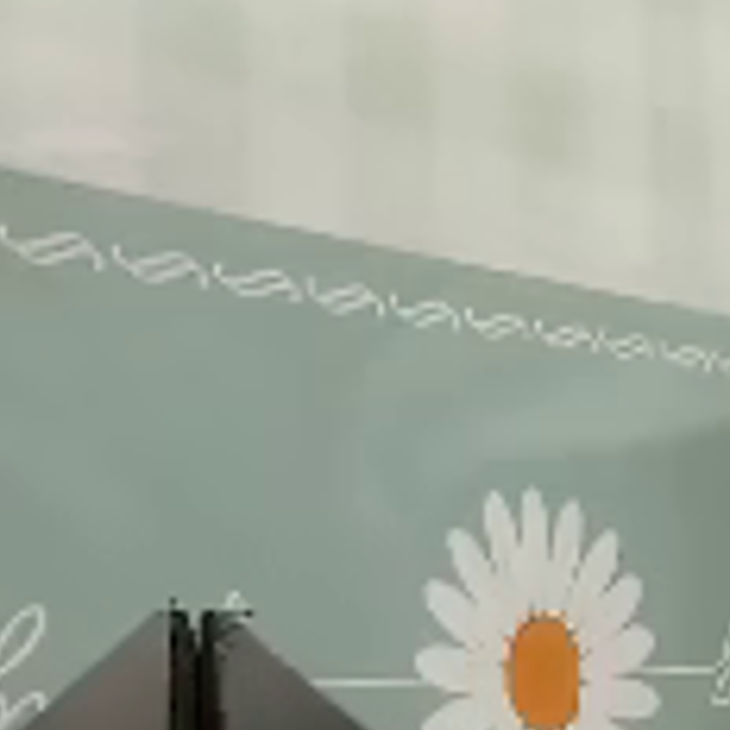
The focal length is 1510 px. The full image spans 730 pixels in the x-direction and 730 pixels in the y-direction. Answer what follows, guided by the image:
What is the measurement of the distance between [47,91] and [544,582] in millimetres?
235

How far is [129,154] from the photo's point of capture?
0.415 metres

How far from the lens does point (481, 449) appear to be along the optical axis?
19.72 inches

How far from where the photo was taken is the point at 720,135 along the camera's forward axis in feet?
2.100

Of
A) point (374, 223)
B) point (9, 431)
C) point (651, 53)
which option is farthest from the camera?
point (651, 53)

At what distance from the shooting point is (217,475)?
1.374 ft

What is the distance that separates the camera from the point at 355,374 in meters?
0.464

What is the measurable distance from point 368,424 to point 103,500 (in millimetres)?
103

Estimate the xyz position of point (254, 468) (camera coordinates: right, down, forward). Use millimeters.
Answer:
(-31, 30, 429)

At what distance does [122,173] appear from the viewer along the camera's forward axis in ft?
1.353

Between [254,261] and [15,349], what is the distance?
89mm

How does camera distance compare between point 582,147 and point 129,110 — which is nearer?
point 129,110

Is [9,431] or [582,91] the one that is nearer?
[9,431]

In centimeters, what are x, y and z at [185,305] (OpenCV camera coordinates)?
(-5.0, -1.7, 42.0)

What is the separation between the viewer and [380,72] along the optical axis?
0.494 metres

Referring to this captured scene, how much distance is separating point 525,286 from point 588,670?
0.134m

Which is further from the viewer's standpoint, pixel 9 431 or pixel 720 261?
pixel 720 261

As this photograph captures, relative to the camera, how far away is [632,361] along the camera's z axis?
571 millimetres

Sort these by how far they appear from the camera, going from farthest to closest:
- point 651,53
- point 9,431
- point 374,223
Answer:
1. point 651,53
2. point 374,223
3. point 9,431

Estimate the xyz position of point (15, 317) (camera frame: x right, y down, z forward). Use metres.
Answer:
(-0.089, -0.012, 0.380)

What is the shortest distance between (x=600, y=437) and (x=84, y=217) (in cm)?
22.7

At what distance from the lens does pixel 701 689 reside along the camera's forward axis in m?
0.568

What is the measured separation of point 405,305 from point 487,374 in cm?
4.3
